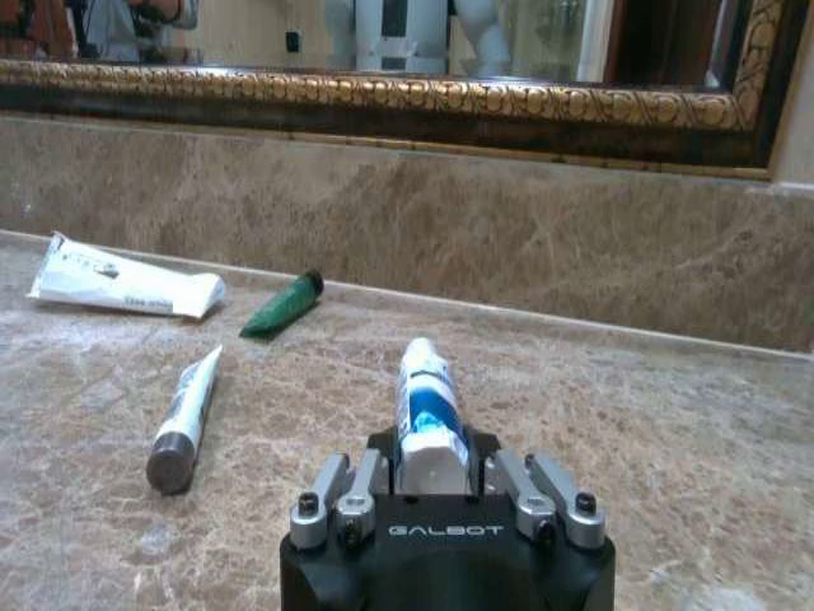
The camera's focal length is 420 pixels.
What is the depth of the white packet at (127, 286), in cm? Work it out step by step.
Actual size ≈ 16.4 cm
Endpoints: (42, 264), (209, 308)
Apparent size = sqrt((209 - 42)^2 + (308 - 264)^2) = 173 px
Depth = focal length * actual size / apparent size = 420 * 16.4 / 173 = 39.8 cm
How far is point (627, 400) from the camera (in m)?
0.33
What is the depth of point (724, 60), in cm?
36.8
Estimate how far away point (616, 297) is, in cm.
43.5
